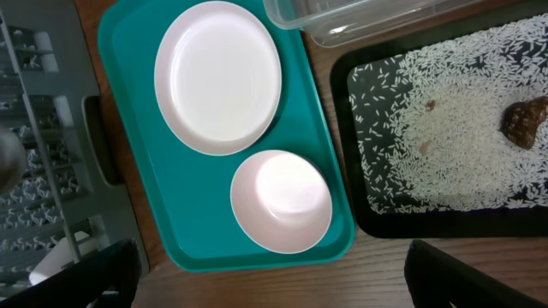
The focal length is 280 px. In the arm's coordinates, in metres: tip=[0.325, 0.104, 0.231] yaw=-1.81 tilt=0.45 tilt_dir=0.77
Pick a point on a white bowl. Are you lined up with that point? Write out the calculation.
White bowl: pixel (280, 196)
Where the gripper would land: (353, 147)
Offset right in the image ≈ -0.086 m
Offset up in the image ≈ -0.070 m
Image right, in the arm's axes = (cos(yaw), sin(yaw)) = (cos(-1.81), sin(-1.81)) = (-0.237, -0.972)
Image up, in the arm's axes = (-sin(yaw), cos(yaw)) = (0.972, -0.237)
Move = offset right × image right + offset up × image up = -0.086 × (-0.237, -0.972) + (-0.070) × (0.972, -0.237) = (-0.048, 0.100) m
Target = tip + move = (0.325, 0.104) + (-0.048, 0.100) = (0.277, 0.204) m
Length of the move = √((-0.048)² + 0.100²) = 0.111 m
Lined up (within 0.02 m)? 0.111 ≥ 0.02, so no
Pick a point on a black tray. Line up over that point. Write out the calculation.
Black tray: pixel (503, 222)
Where the gripper would land: (353, 147)
Offset right in the image ≈ 0.143 m
Offset up in the image ≈ -0.061 m
Image right, in the arm's axes = (cos(yaw), sin(yaw)) = (cos(-1.81), sin(-1.81)) = (-0.237, -0.972)
Image up, in the arm's axes = (-sin(yaw), cos(yaw)) = (0.972, -0.237)
Move = offset right × image right + offset up × image up = 0.143 × (-0.237, -0.972) + (-0.061) × (0.972, -0.237) = (-0.093, -0.125) m
Target = tip + move = (0.325, 0.104) + (-0.093, -0.125) = (0.232, -0.021) m
Length of the move = √((-0.093)² + (-0.125)²) = 0.156 m
Lined up already (within 0.02 m)? 0.156 ≥ 0.02, so no
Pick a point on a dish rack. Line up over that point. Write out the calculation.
Dish rack: pixel (67, 199)
Where the gripper would land: (353, 147)
Offset right in the image ≈ -0.381 m
Offset up in the image ≈ -0.090 m
Image right, in the arm's axes = (cos(yaw), sin(yaw)) = (cos(-1.81), sin(-1.81)) = (-0.237, -0.972)
Image up, in the arm's axes = (-sin(yaw), cos(yaw)) = (0.972, -0.237)
Move = offset right × image right + offset up × image up = -0.381 × (-0.237, -0.972) + (-0.090) × (0.972, -0.237) = (0.003, 0.392) m
Target = tip + move = (0.325, 0.104) + (0.003, 0.392) = (0.328, 0.496) m
Length of the move = √(0.003² + 0.392²) = 0.392 m
Lined up already (within 0.02 m)? 0.392 ≥ 0.02, so no
